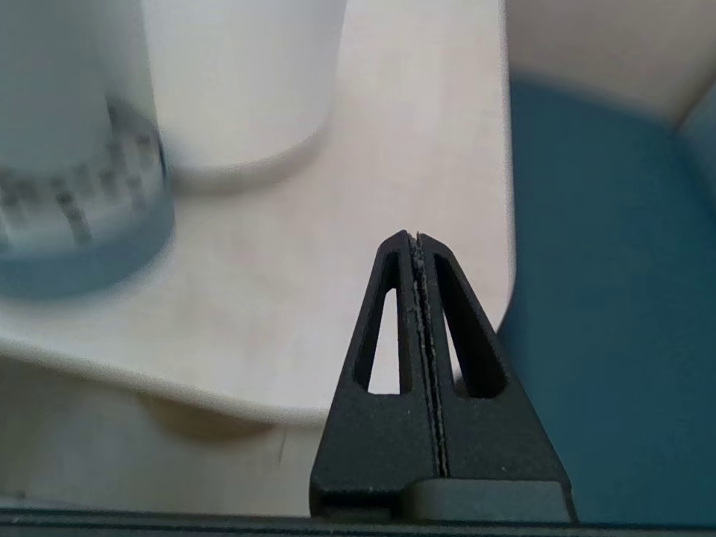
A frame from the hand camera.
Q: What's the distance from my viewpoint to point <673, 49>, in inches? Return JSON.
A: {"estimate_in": 44.3}
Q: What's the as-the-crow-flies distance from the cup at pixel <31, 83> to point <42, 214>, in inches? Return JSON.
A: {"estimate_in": 2.5}
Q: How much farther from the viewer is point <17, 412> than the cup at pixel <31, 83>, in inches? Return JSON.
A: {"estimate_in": 28.9}
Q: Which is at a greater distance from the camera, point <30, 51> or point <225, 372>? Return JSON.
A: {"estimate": "point <225, 372>"}
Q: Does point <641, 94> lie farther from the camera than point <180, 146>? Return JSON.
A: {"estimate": true}
